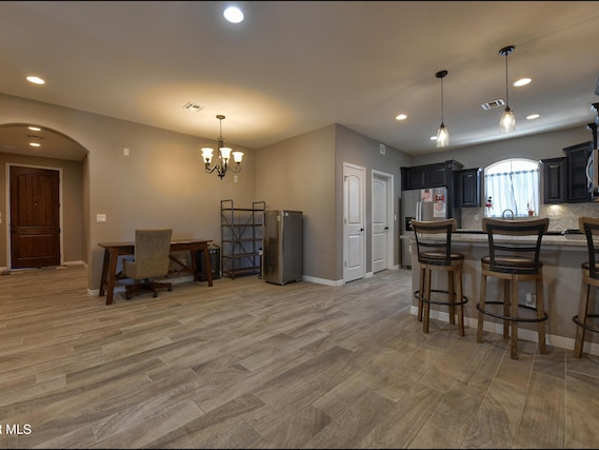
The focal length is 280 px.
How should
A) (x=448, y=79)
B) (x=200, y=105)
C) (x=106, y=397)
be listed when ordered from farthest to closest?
(x=200, y=105), (x=448, y=79), (x=106, y=397)

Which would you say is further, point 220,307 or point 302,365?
point 220,307

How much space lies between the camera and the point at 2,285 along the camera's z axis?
4.62 m

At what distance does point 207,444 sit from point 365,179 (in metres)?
4.82

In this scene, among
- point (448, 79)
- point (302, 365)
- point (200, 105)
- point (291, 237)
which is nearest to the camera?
point (302, 365)

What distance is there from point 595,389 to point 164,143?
574cm

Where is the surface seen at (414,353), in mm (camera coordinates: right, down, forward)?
(944, 1059, 2330)

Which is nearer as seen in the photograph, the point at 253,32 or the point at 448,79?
the point at 253,32

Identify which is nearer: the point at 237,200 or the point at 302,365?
the point at 302,365

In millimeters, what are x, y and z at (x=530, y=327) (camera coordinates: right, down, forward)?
(2110, 936, 2609)

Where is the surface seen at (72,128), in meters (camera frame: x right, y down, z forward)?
(-3.16, -1.35, 3.84)

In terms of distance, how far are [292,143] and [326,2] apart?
3.32 metres

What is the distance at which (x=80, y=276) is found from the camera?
5.49 metres

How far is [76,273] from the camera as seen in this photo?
5.80 m

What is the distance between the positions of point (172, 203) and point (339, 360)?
400 cm

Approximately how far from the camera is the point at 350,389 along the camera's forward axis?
72.8 inches

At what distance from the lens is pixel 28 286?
4603 mm

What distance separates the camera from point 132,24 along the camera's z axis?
2.23m

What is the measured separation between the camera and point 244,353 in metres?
2.32

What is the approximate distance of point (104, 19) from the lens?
2145 millimetres

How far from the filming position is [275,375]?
2.00 metres

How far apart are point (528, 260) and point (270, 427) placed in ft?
7.77

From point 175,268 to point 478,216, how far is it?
20.6 feet
